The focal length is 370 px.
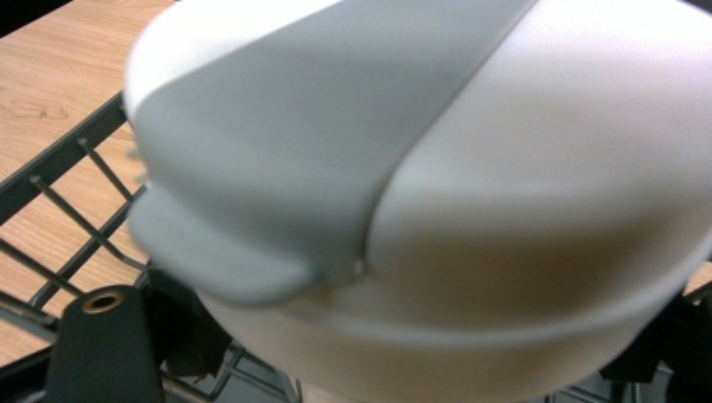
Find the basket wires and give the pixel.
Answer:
(66,219)

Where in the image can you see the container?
[504, 183]

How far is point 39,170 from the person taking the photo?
0.12 metres

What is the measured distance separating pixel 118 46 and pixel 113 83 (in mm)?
64

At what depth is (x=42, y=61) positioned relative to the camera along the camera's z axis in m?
0.34

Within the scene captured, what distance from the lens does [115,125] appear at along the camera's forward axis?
129mm

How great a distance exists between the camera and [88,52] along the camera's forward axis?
1.146 feet

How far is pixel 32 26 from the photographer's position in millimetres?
381

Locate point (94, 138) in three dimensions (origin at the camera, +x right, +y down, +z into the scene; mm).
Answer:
(-96, -23, 134)

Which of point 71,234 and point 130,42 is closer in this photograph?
point 71,234

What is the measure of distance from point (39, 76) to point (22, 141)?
9.1 cm

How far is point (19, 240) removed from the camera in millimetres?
221

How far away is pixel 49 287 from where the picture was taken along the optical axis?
0.453ft

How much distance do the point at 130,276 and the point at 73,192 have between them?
0.09 meters

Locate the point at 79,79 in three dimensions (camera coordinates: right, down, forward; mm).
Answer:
(-245, -108, 322)

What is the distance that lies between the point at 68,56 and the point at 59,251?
0.23 meters

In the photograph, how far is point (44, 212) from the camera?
23.4 cm
